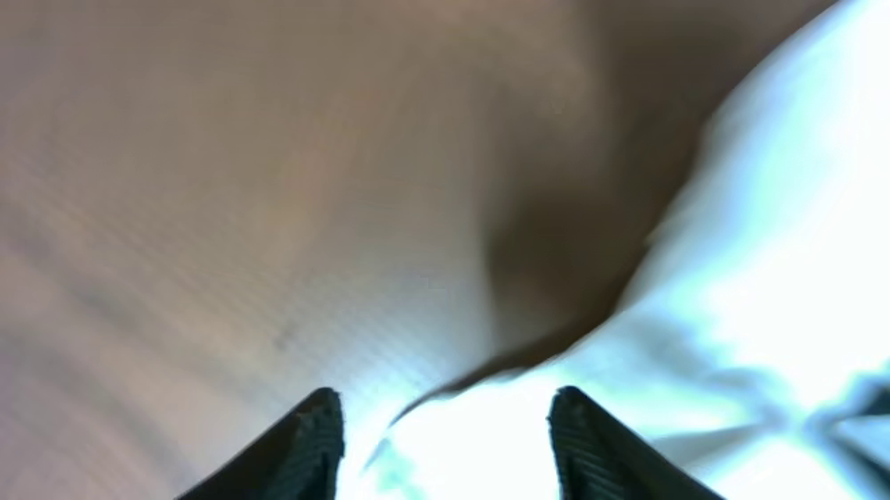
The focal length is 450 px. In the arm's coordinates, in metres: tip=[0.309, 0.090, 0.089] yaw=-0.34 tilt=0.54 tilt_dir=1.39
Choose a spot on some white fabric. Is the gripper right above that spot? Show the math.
White fabric: at (743, 335)
Spot straight below the gripper: (468, 345)
Offset right in the image ≈ 0.115 m
Offset up in the image ≈ 0.006 m
Image right, in the arm's axes = (cos(yaw), sin(yaw)) = (cos(-0.34), sin(-0.34)) = (0.943, -0.333)
Image up, in the arm's axes = (-sin(yaw), cos(yaw)) = (0.333, 0.943)
Move = offset right * image right + offset up * image up = 0.115 * (0.943, -0.333) + 0.006 * (0.333, 0.943) = (0.110, -0.033) m
Goal = tip + move = (0.309, 0.090) + (0.110, -0.033) = (0.419, 0.057) m
Length of the move = sqrt(0.110^2 + (-0.033)^2) = 0.115 m
Lined up (within 0.02 m)? 0.115 >= 0.02, so no
